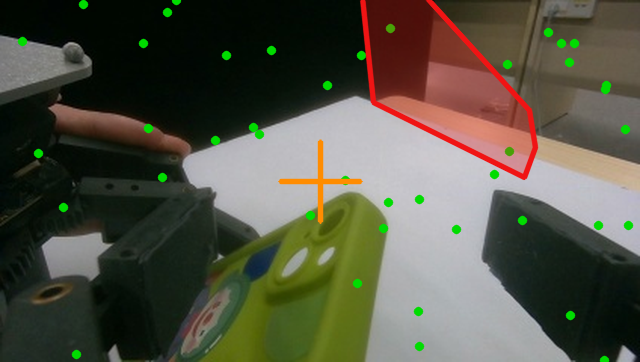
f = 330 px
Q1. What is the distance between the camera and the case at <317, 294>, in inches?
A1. 3.5 in.

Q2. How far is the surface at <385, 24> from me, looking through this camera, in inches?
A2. 46.6 in.

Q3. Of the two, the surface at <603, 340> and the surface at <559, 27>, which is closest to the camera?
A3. The surface at <603, 340>.

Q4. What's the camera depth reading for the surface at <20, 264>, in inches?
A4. 5.0 in.

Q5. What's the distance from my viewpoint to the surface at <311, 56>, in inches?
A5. 41.1 in.

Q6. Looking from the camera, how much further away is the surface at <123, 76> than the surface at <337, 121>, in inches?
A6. 8.0 in.

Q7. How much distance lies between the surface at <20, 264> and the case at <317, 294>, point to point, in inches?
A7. 4.7 in.

